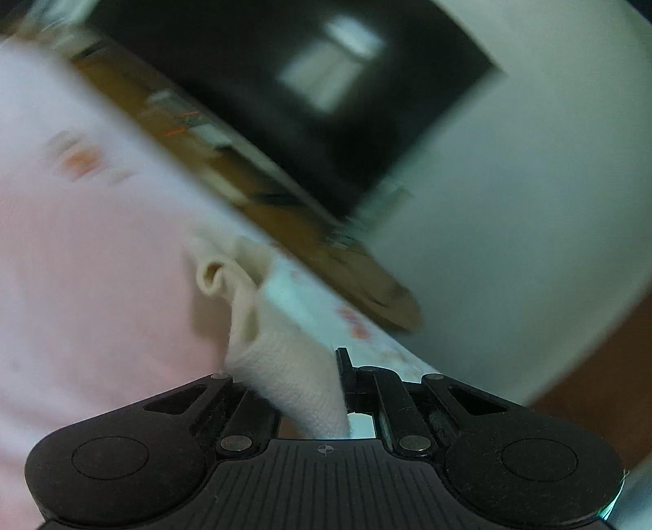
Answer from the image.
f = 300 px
Tell me the distance from the viewpoint to the point at (484, 252).
=> 1110 mm
Depth to the point at (338, 142), please.
=> 714 mm
How far back from the lens is the point at (375, 128)?
=> 695 mm
how about the point at (123, 251), is it farther than 300 mm from the camera
(Y/N)
=> N
Which one is deeper in the image, the point at (447, 411) or the point at (522, 324)?
=> the point at (522, 324)
